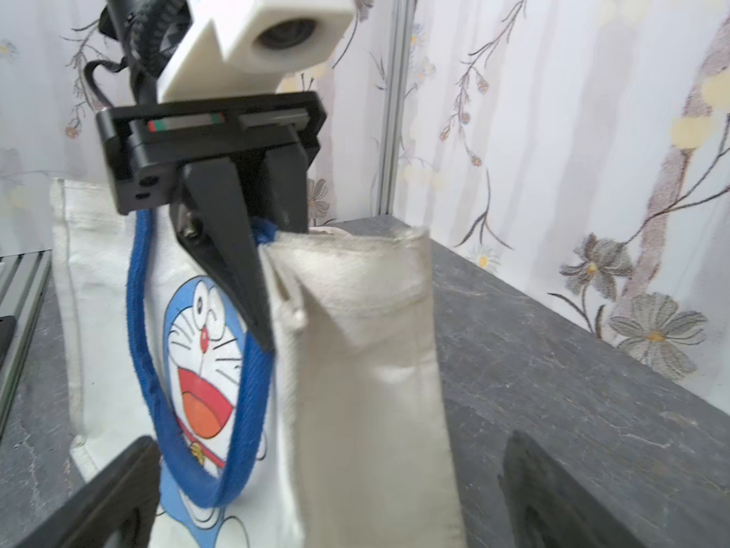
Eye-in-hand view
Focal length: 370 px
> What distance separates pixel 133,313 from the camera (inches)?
8.8 inches
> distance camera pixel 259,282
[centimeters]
14.9 centimeters
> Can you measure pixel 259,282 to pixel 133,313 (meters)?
0.129 meters
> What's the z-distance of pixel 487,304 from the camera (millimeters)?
634 millimeters
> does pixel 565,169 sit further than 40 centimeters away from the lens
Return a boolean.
true
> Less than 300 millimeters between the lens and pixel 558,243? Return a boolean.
false
